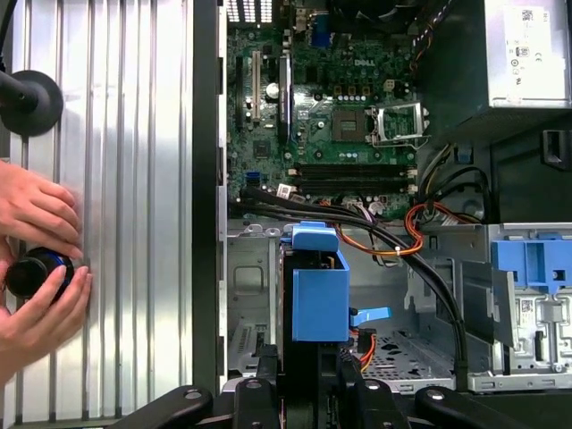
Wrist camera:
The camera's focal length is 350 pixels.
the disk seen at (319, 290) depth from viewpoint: 4.7 in.
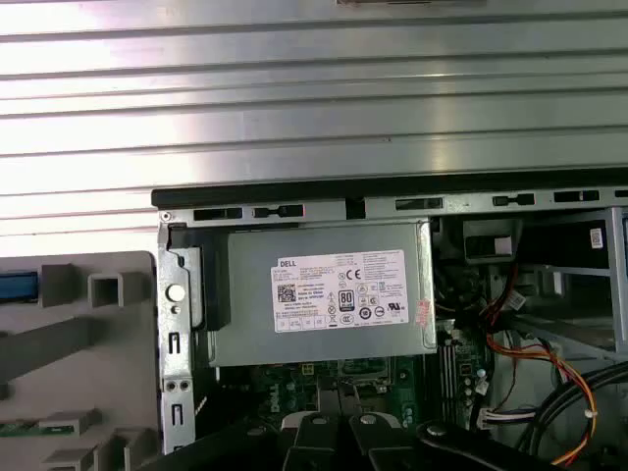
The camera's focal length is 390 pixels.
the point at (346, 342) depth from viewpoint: 8.8 in.
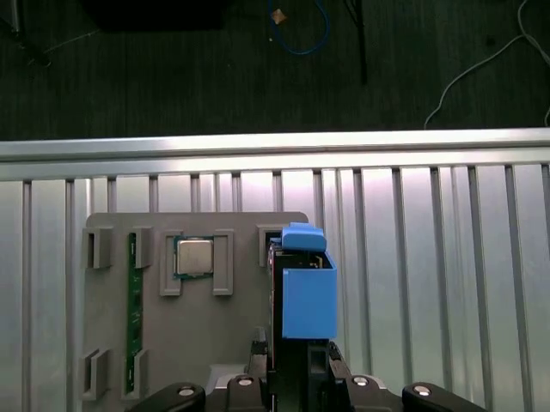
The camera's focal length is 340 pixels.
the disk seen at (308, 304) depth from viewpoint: 5.0 in.
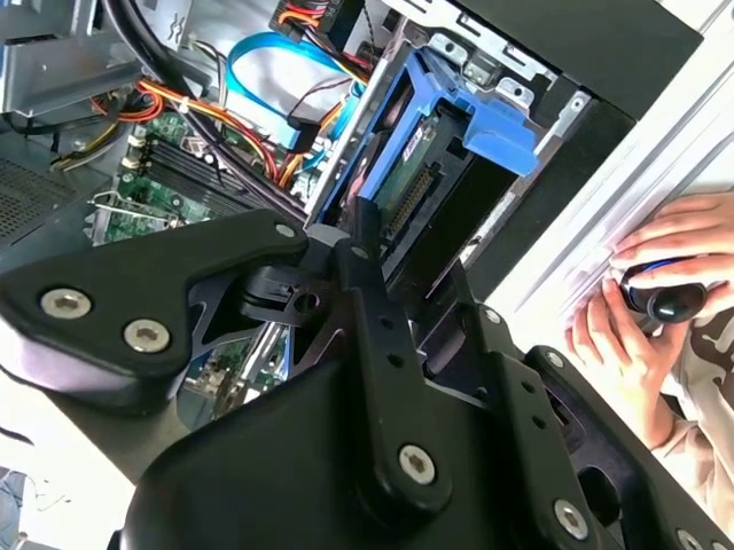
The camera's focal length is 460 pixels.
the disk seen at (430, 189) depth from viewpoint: 5.1 in.
